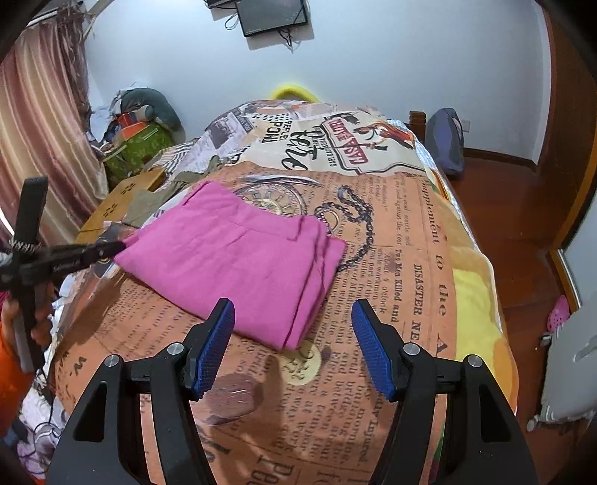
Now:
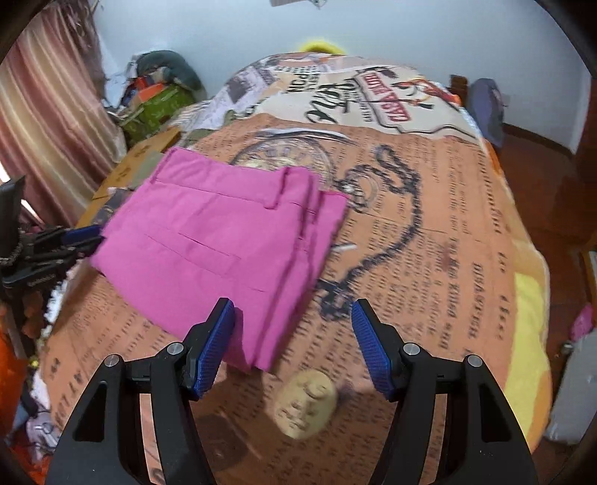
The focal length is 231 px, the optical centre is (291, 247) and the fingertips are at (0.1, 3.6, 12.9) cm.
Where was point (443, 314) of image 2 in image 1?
[391, 299]
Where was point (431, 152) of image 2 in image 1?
[382, 187]
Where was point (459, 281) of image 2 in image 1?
[403, 277]
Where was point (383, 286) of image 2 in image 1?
[345, 285]
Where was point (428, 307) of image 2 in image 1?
[379, 296]
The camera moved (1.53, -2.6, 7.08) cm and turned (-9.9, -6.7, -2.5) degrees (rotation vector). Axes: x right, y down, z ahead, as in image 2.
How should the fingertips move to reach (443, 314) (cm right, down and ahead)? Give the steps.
In image 1: (391, 299)
Lens distortion: too large to triangulate
Estimated depth ≈ 13.1 cm
Right of the camera ≈ 10.6 cm
Down from the camera ≈ 4.7 cm
From the fingertips = (right, down, depth) − fingertips = (10.6, 4.7, 13.1) − (0.1, 3.6, 12.9) = (10.5, 1.1, 0.2) cm
If I closed now, would that point be between the fingertips? no
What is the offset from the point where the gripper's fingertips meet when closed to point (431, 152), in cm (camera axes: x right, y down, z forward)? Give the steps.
In image 1: (382, 187)
Lens distortion: too large to triangulate
Estimated depth ≈ 23.1 cm
Right of the camera ≈ 17.4 cm
Down from the camera ≈ -11.9 cm
From the fingertips = (right, down, depth) − fingertips = (17.4, -11.9, 23.1) − (0.1, 3.6, 12.9) = (17.3, -15.5, 10.2) cm
If I closed now, would that point be between the fingertips? no
